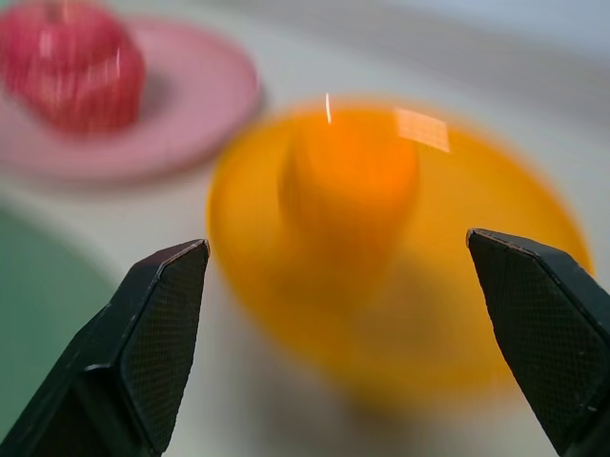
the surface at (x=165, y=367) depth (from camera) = 7.0 centimetres
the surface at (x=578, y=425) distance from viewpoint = 6.2 centimetres
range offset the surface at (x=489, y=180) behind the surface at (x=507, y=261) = 14.0 centimetres
